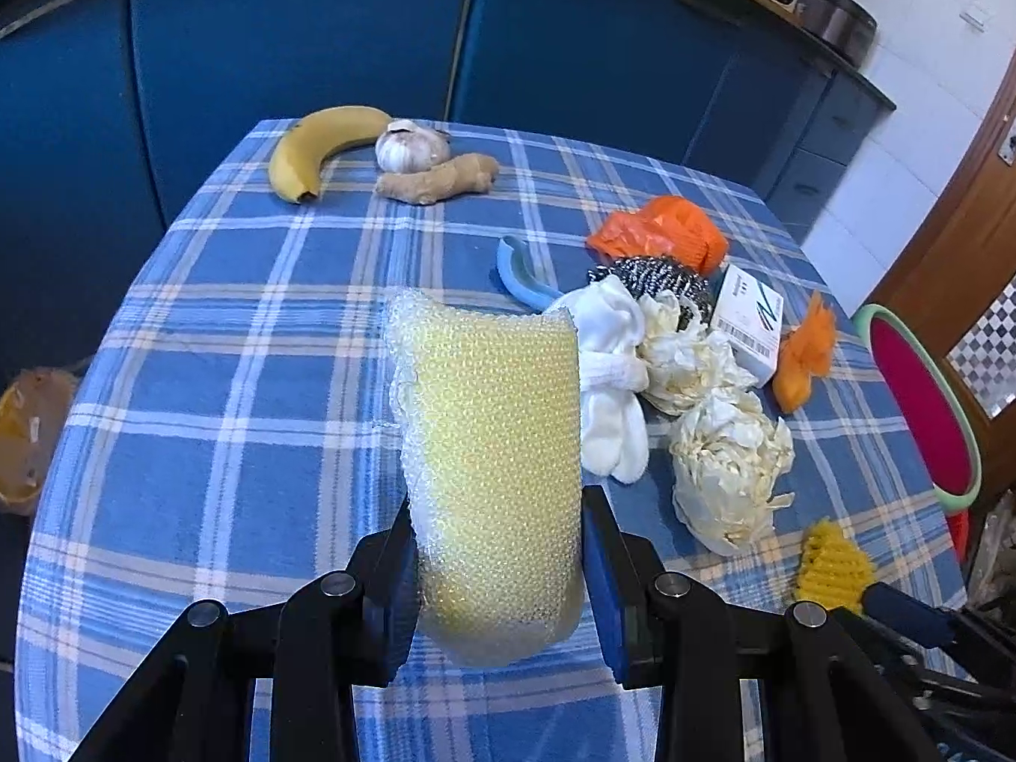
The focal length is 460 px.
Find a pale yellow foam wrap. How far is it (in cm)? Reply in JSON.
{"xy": [485, 390], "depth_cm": 9.0}
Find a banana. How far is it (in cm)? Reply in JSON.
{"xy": [323, 133], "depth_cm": 29.0}
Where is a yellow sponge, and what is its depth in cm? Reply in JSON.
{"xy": [834, 570], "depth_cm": 17.0}
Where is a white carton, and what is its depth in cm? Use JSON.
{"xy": [747, 313], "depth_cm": 26.3}
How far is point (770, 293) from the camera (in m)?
0.29
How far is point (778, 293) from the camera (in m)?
0.29
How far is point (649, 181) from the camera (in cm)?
39.3
